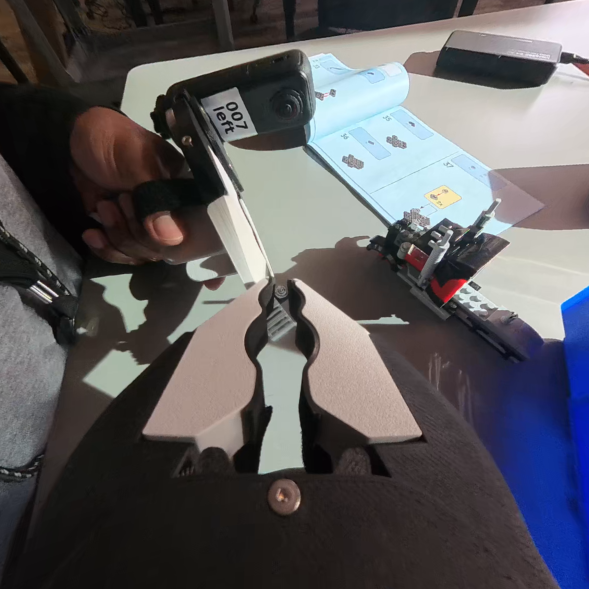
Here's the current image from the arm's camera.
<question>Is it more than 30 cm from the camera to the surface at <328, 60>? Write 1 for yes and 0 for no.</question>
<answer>1</answer>
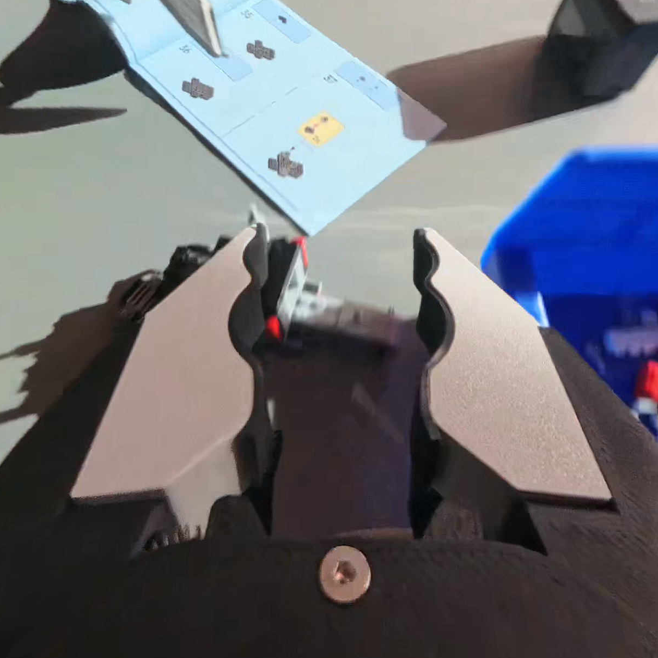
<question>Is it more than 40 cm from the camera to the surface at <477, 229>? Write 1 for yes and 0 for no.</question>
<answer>0</answer>
